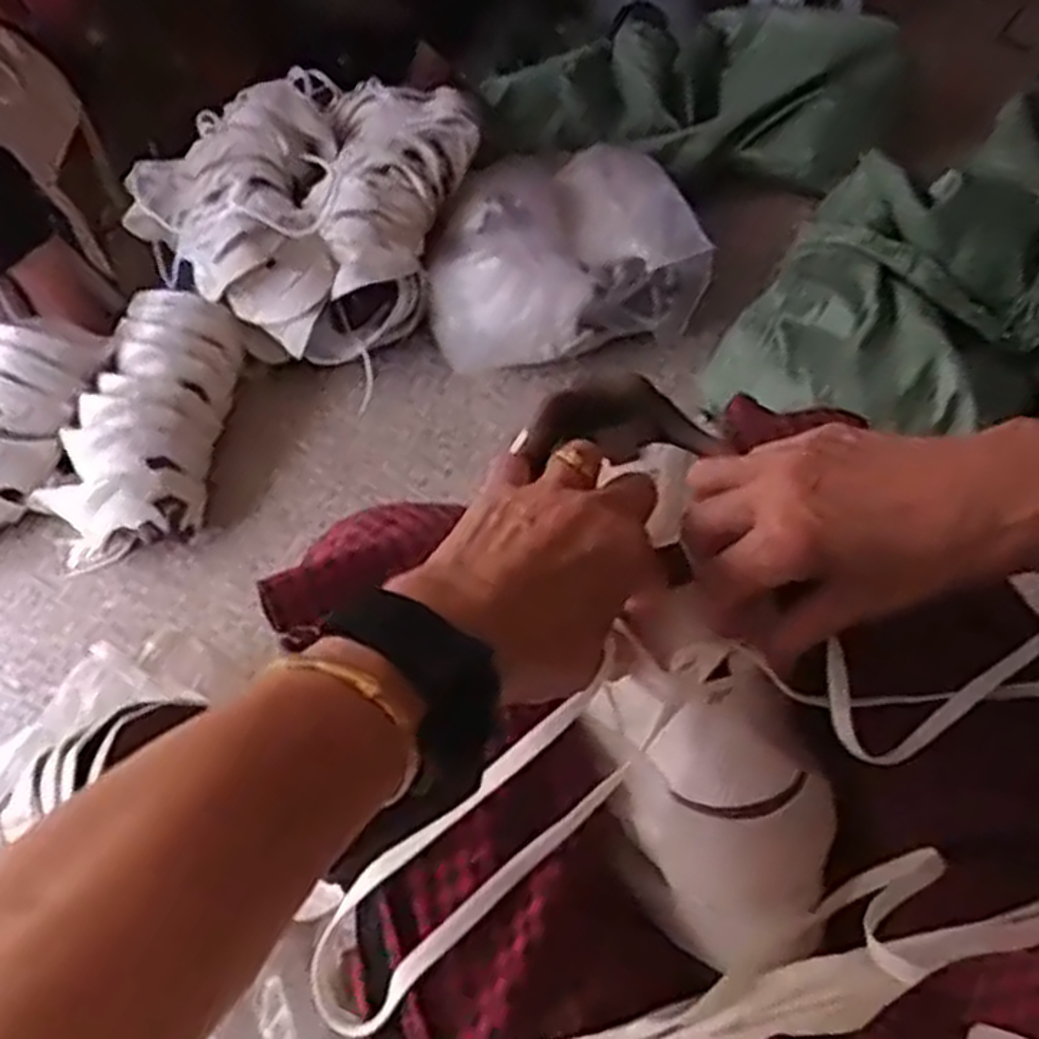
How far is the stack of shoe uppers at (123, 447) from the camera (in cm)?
128.4
